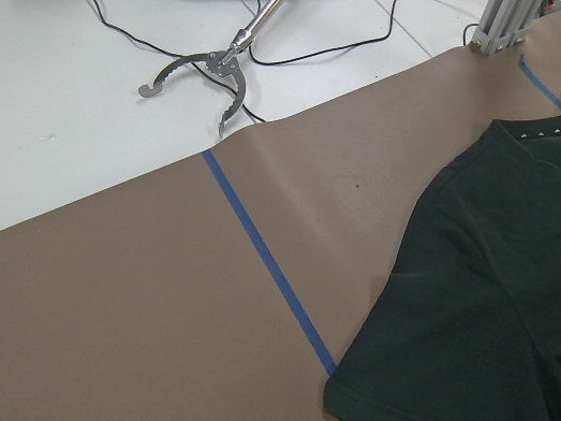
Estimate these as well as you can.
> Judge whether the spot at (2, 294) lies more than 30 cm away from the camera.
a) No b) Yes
b)
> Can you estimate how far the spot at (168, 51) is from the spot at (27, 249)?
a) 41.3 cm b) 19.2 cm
a)
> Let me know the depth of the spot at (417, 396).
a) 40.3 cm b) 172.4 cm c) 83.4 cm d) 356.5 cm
a)
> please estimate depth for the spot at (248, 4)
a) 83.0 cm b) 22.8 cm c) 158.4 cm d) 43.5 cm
a)
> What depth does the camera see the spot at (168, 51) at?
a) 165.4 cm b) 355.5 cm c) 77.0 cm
c)
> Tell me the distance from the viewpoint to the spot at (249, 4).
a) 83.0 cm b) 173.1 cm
a)
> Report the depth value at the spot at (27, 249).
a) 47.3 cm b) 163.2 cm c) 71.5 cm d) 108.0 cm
a)
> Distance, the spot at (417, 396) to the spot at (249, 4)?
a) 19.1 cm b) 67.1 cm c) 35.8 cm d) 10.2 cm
b)
